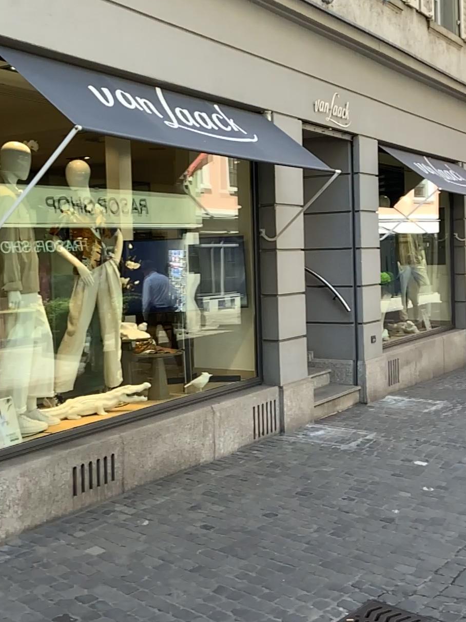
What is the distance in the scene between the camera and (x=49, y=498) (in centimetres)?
493

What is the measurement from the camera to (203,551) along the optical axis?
14.6ft

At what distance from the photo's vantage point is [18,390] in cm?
484

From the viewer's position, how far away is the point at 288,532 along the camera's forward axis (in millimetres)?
4742

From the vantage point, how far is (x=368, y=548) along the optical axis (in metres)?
4.55

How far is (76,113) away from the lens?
188 inches

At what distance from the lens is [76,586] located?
3989 mm

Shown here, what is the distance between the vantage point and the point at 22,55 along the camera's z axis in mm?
4510
